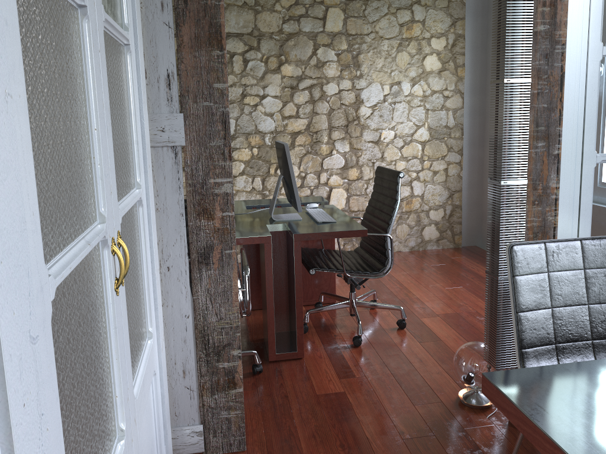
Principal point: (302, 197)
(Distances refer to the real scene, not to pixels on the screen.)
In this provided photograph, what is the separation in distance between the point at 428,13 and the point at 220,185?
371 cm

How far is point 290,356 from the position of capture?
298 cm

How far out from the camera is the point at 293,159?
494cm

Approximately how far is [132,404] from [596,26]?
212 centimetres

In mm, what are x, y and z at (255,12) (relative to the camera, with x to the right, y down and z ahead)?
(-426, -1658, 4689)

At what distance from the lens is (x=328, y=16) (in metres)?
4.79

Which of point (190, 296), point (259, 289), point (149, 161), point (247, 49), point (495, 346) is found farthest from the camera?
point (247, 49)

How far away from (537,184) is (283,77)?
3.11 metres

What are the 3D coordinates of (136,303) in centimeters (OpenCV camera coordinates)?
(-45, 28, 140)

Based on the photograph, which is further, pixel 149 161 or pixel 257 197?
pixel 257 197

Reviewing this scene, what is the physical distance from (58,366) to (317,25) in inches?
177

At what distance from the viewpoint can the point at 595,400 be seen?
129cm

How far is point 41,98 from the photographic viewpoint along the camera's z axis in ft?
2.35

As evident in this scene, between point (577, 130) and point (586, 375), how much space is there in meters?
1.09

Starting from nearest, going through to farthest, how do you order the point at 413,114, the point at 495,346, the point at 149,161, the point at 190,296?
the point at 149,161 < the point at 190,296 < the point at 495,346 < the point at 413,114

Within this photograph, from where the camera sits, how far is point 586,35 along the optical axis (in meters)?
2.07

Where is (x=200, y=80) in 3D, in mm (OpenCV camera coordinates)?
(-376, -434, 1932)

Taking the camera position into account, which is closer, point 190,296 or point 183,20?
point 183,20

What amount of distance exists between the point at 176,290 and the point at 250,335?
1.41 meters

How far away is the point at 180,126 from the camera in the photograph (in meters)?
1.94

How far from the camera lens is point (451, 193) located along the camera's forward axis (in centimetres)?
527

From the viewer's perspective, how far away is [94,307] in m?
0.95

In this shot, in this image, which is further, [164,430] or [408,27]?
[408,27]
